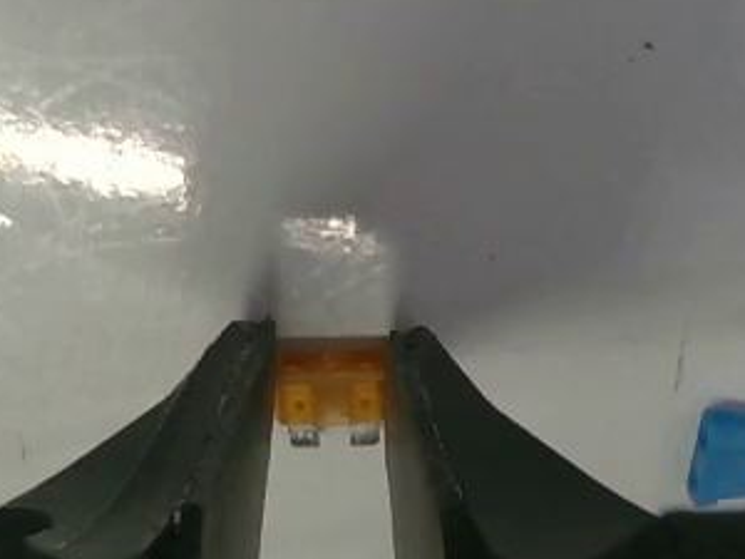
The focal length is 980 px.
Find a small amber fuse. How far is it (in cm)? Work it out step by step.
Pixel: (331, 383)
Edges: (332, 341), (332, 428)
Span in the image = 428 - 341 = 87 px
Physical span ≈ 1.4 cm
Depth = focal length · physical span / span in the image = 980 · 1.4 / 87 = 15.8 cm
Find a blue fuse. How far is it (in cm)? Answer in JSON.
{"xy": [741, 458], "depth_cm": 16.2}
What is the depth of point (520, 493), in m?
0.082
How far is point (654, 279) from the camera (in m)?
0.145
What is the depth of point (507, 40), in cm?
12.4
